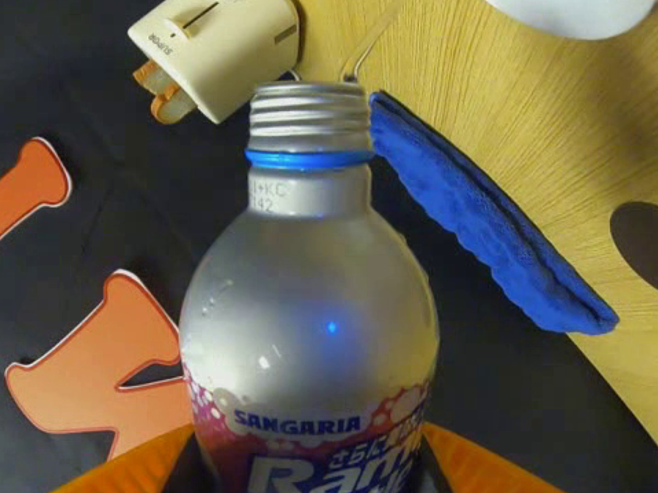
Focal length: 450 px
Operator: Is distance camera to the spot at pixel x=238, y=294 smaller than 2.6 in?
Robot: No
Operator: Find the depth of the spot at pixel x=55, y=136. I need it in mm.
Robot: 520 mm
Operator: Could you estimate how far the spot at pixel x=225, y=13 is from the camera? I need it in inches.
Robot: 14.1 in
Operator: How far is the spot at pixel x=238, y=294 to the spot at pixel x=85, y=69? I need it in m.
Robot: 0.596 m
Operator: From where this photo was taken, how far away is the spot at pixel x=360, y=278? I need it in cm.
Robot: 8.9 cm
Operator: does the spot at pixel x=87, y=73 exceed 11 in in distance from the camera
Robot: Yes
